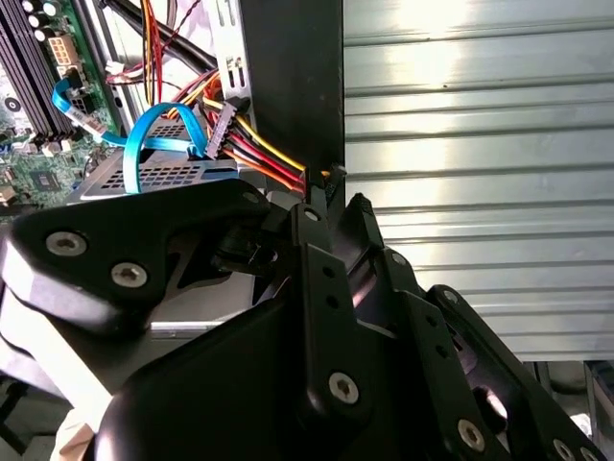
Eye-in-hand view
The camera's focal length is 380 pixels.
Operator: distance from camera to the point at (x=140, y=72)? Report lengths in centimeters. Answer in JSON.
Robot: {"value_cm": 29}
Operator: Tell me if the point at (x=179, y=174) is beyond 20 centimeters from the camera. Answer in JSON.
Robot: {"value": true}
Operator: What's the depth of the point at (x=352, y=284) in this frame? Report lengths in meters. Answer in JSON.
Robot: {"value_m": 0.13}
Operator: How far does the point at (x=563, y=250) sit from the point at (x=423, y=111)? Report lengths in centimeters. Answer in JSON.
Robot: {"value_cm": 23}
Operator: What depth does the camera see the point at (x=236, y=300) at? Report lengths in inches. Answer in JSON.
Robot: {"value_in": 10}
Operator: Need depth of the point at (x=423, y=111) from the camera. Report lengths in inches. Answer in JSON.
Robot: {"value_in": 13}
